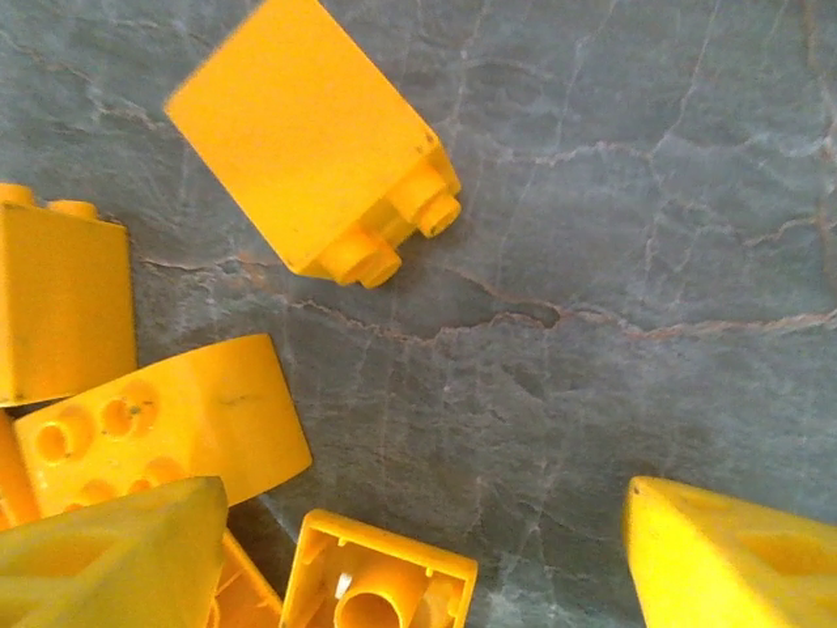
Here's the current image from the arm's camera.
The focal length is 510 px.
Query: Seen from in front of a backlit sign showing this photo, does the upturned brick at (379, 576) appear to the left or right of the squarish brick at (59, 308)?
A. left
B. right
Result: B
Query: Is the lone yellow brick at (307, 144)'s pixel column index in the image higher than the squarish brick at (59, 308)'s?
A. yes
B. no
Result: A
